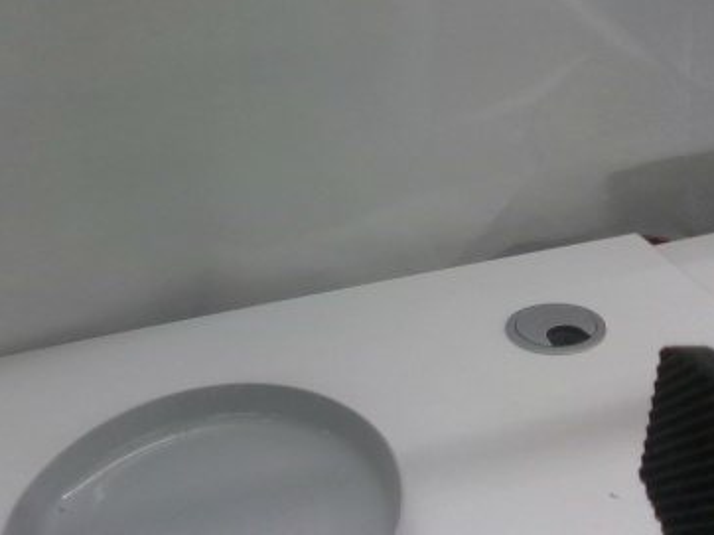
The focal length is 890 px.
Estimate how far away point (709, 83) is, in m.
0.66
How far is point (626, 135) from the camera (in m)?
0.66
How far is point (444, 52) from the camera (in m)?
0.61
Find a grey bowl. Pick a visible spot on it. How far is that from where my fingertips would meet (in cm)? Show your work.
Where the fingertips would meet: at (292, 424), depth ~ 11.9 cm
Grey bowl: at (210, 457), depth ~ 47.1 cm
Forward = object depth - fingertip depth = 47.1 - 11.9 = 35.2 cm
Right of the fingertips ~ -2.2 cm
Down from the fingertips ~ 11.2 cm
Total distance = sqrt(forward**2 + right**2 + down**2) = sqrt(35.2**2 + (-2.2)**2 + 11.2**2) = 37.0 cm
